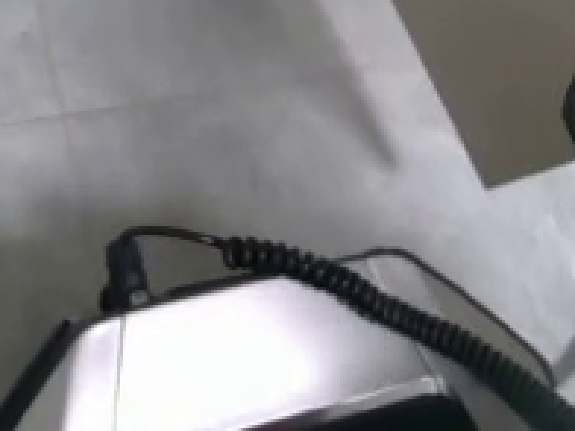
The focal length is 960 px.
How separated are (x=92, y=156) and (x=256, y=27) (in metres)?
0.216

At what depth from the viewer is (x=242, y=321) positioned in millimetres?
629

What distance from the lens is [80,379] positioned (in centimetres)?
57.6

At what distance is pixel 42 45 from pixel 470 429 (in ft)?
1.589

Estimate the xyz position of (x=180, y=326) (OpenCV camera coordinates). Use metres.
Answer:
(-0.072, 0.071, 0.613)

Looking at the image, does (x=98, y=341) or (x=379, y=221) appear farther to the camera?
(x=379, y=221)

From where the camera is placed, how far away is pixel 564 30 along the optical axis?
2.303ft

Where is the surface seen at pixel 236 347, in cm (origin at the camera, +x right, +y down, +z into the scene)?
(-3.7, 8.5, 62.4)

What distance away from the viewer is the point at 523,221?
3.369 ft

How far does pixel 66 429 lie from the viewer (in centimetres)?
56.6

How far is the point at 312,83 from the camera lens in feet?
3.129

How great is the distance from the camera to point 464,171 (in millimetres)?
1008

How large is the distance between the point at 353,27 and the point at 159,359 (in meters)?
0.495

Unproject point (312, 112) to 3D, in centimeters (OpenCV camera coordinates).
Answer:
(1.8, -10.1, 94.8)

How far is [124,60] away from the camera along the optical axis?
875mm

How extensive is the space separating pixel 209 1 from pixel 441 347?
421mm

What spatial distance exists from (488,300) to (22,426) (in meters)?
0.557

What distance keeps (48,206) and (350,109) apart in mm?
321

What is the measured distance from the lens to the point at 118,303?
0.619 meters
